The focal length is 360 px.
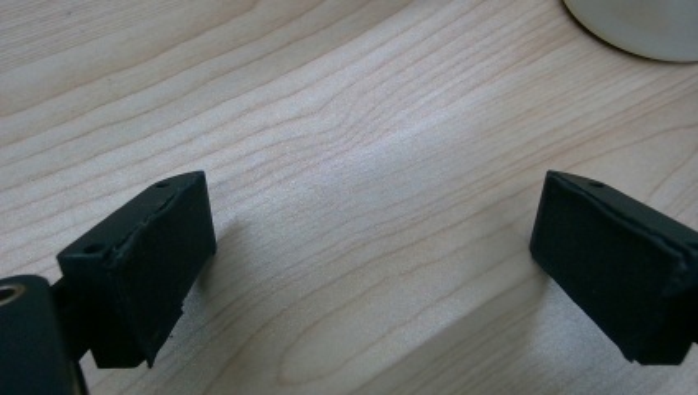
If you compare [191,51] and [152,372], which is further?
[191,51]

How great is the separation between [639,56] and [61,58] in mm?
203

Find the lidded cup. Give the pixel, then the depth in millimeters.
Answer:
(639, 28), 116 millimeters

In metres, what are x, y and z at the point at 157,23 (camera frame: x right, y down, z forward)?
(-0.070, -0.064, 0.130)

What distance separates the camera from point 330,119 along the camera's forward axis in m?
0.115

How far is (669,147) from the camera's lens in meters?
0.112

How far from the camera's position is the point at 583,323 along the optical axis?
0.092 metres

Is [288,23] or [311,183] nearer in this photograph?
[311,183]

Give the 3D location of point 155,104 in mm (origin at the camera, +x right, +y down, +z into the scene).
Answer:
(-64, -31, 117)

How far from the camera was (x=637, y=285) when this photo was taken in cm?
6.1

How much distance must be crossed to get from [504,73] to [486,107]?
17 mm

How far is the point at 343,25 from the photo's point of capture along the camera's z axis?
5.12 inches

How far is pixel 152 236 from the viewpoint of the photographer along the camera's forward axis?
0.218 feet

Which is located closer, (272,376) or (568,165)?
(272,376)

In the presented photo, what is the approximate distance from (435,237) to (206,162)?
72mm

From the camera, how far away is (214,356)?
89 mm

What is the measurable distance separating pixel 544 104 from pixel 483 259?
0.059 metres

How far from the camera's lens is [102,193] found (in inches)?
4.15
